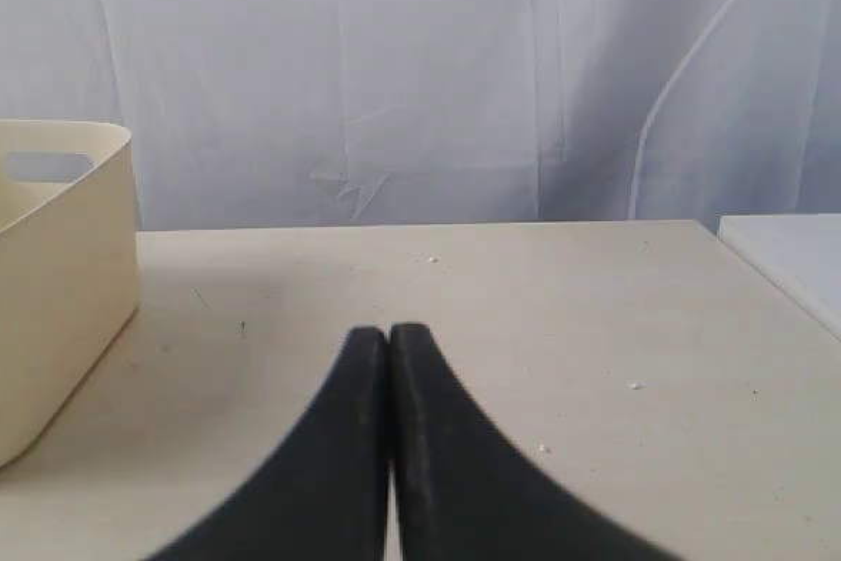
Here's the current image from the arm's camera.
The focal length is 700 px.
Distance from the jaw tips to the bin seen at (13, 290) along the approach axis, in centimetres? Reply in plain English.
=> In the gripper's forward direction, the gap from the tips to the bin seen at (13, 290) measures 23.2 centimetres.
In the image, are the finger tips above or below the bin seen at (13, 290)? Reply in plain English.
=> In the image, the finger tips are below the bin seen at (13, 290).
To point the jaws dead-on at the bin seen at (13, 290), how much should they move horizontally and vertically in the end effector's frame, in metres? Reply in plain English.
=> The alignment correction needed for the bin seen at (13, 290) in the gripper's frame is 0.192 metres to the left and 0.106 metres down.
